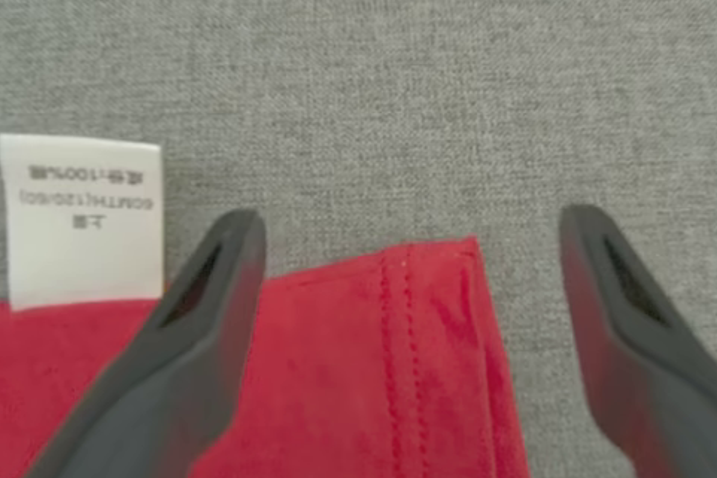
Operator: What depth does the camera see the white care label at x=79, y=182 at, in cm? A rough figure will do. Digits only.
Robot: 13
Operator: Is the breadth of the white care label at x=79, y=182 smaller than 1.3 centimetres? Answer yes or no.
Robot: No
